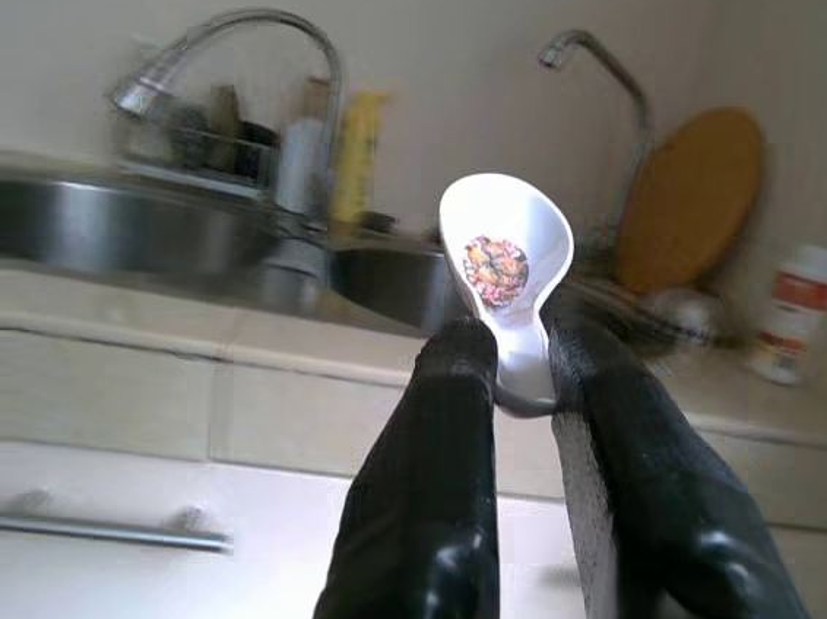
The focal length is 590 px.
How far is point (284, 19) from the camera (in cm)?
69.8
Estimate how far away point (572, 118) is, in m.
0.914
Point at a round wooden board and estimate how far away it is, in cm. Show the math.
Pixel: (696, 189)
Endpoints: (641, 292), (739, 109)
Span in the image = sqrt((739 - 641)**2 + (292 - 109)**2) = 208 px
Actual span ~ 27.7 cm
Depth = focal length * actual span / span in the image = 590 * 27.7 / 208 = 78.6 cm
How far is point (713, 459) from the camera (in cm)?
6.8
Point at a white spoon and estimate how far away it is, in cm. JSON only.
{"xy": [488, 205], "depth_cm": 15.1}
